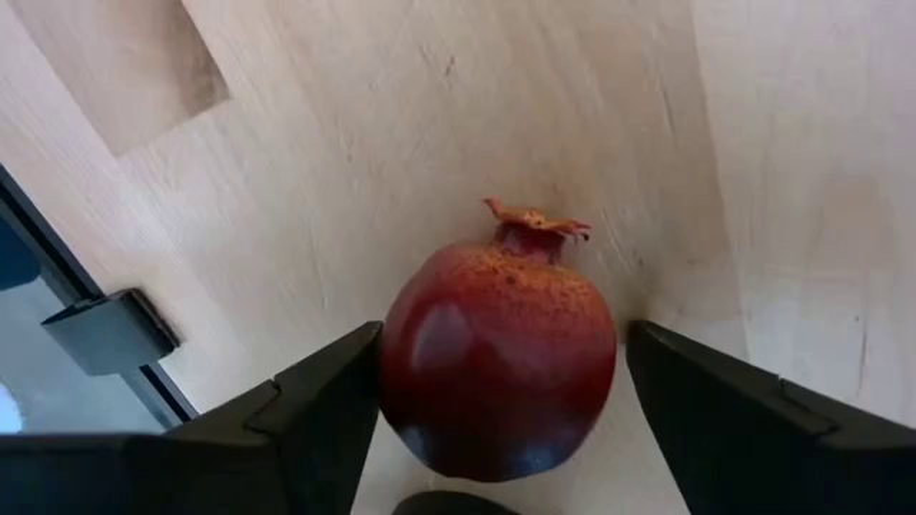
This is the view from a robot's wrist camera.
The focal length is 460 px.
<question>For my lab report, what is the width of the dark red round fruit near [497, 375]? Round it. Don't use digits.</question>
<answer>Two inches</answer>
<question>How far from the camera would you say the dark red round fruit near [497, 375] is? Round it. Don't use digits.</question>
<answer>Three inches</answer>
